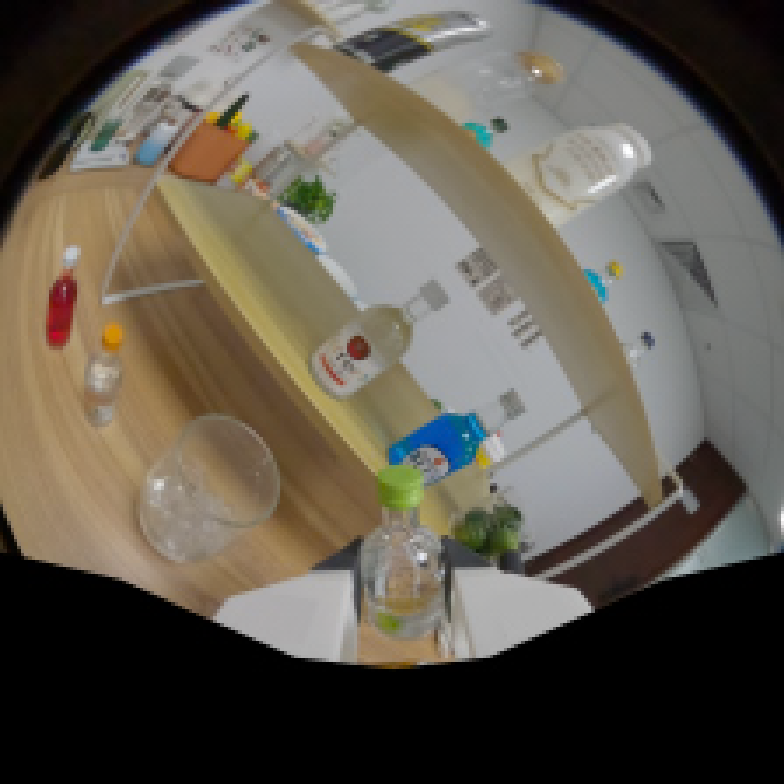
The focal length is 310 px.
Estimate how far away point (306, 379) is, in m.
0.189
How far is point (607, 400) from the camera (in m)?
0.193
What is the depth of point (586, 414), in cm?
33.1
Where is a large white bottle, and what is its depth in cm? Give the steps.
Position in the image: (379, 337)
Edges: (323, 383), (436, 289)
Size in pixels = sqrt((436 - 323)**2 + (383 - 289)**2) = 147 px
Physical size ~ 9.1 cm
Distance = focal length * physical size / size in pixels = 310 * 9.1 / 147 = 19.2 cm
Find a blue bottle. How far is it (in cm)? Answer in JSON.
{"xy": [446, 446], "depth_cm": 19.3}
